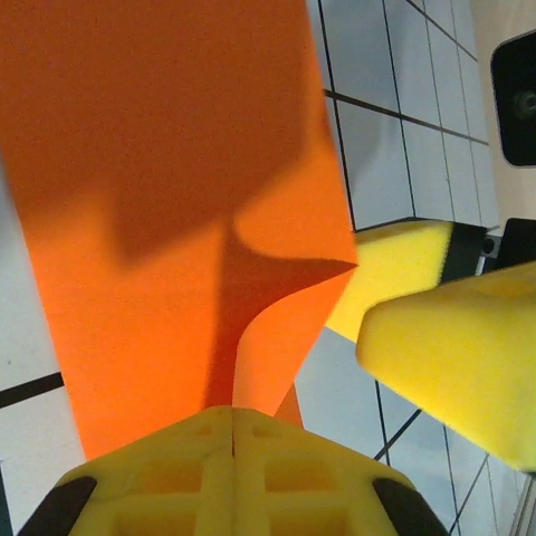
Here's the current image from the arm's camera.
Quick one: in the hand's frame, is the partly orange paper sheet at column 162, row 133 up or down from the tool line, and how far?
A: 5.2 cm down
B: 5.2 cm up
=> B
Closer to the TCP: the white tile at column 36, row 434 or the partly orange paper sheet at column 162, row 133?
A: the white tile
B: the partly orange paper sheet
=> A
